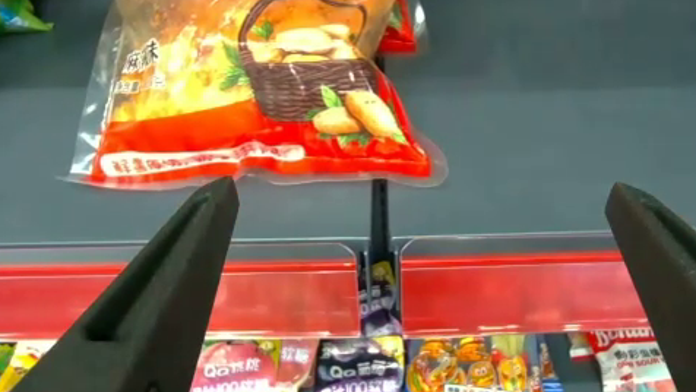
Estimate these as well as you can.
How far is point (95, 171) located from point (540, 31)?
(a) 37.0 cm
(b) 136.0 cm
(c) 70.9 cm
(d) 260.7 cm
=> (a) 37.0 cm
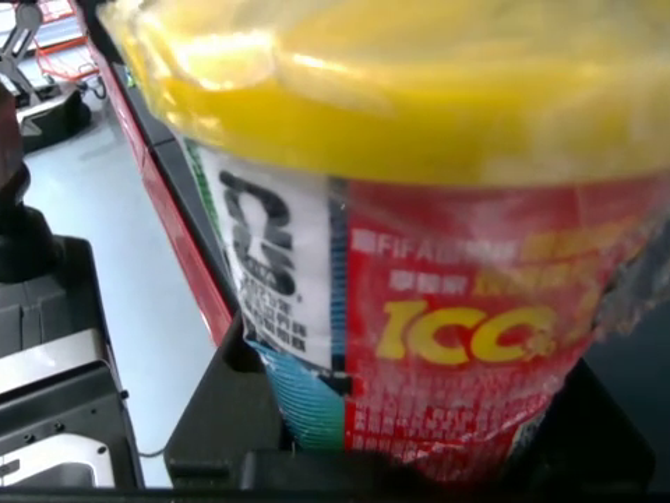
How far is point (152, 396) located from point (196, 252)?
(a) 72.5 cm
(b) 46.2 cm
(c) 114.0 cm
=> (c) 114.0 cm
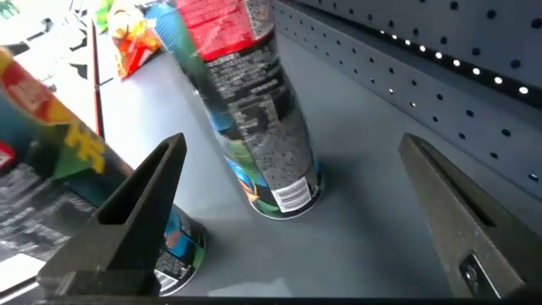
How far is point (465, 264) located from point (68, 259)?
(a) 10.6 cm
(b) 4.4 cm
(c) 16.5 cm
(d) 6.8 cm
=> (a) 10.6 cm
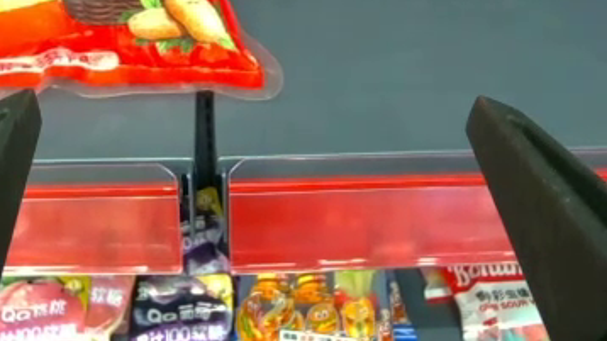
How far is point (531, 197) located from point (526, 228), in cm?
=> 0.6 cm
